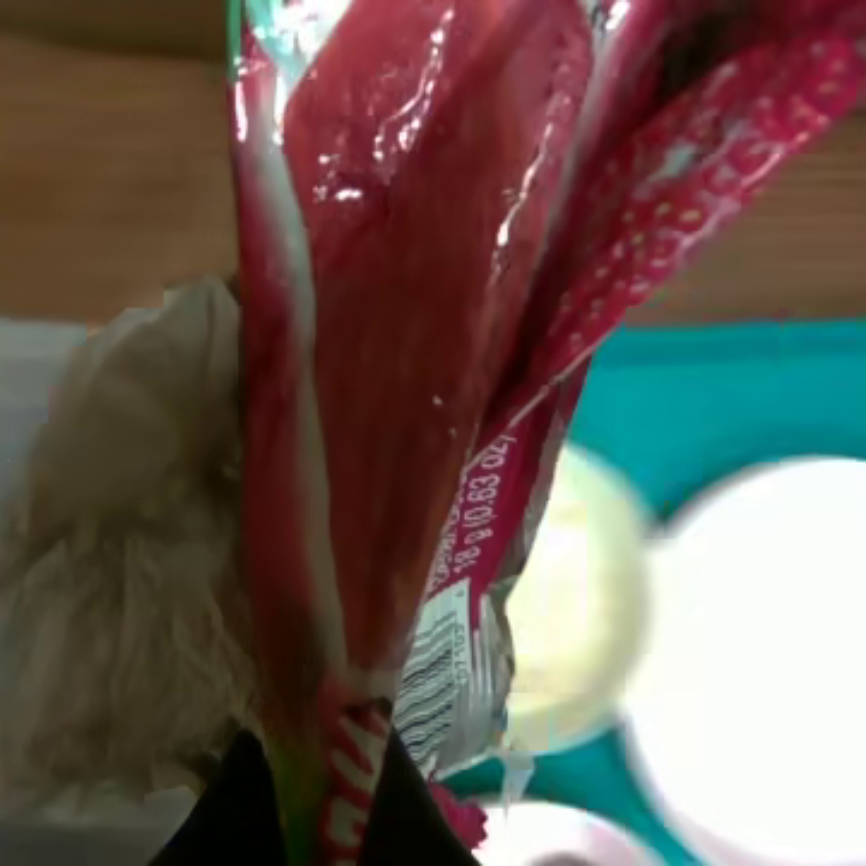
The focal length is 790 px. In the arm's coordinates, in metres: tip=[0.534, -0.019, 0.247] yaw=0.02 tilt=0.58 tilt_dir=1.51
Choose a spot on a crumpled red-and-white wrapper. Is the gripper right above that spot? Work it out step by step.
Crumpled red-and-white wrapper: pixel (376, 313)
Where the gripper would land: (289, 582)
Error right in the image ~ 0.005 m
Error up in the image ~ 0.044 m
Image right, in the arm's axes = (cos(yaw), sin(yaw)) = (cos(0.02), sin(0.02)) = (1.000, 0.020)
Image up, in the arm's axes = (-sin(yaw), cos(yaw)) = (-0.020, 1.000)
Move = error right * image right + error up * image up = 0.005 * (1.000, 0.020) + 0.044 * (-0.020, 1.000) = (0.004, 0.044) m
Target = tip + move = (0.534, -0.019) + (0.004, 0.044) = (0.538, 0.025) m
Length of the move = sqrt(0.004**2 + 0.044**2) = 0.044 m
Lined up (within 0.02 m)? 0.044 >= 0.02, so no
